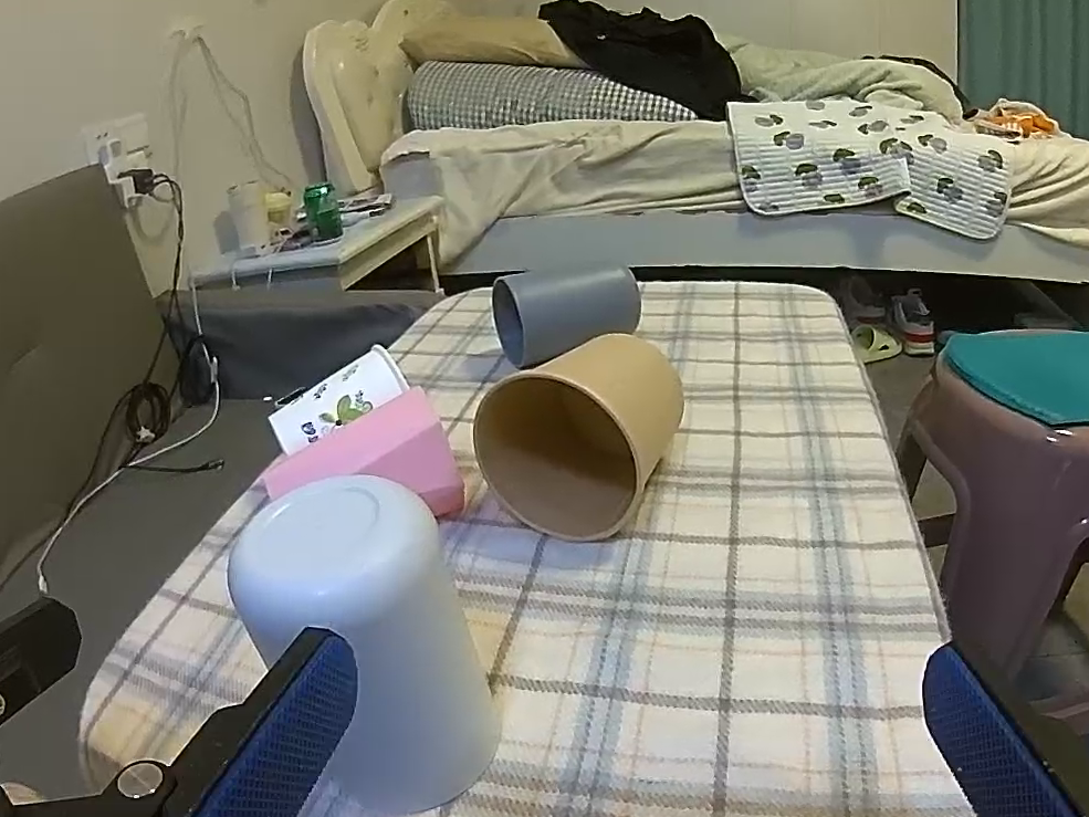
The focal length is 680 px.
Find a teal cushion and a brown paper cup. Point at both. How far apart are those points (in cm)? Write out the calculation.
Teal cushion: pixel (1064, 378), depth ≈ 54.4 cm
Brown paper cup: pixel (573, 438), depth ≈ 39.3 cm
Gap in the image plane ≈ 43.4 cm
Depth gap = 54.4 - 39.3 = 15.1 cm
Total distance = sqrt(gap in the image plane^2 + depth gap^2) = sqrt(43.4^2 + 15.1^2) = 46.0 cm
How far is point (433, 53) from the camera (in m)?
1.683
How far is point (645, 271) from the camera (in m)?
1.637
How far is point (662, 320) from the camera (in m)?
0.582
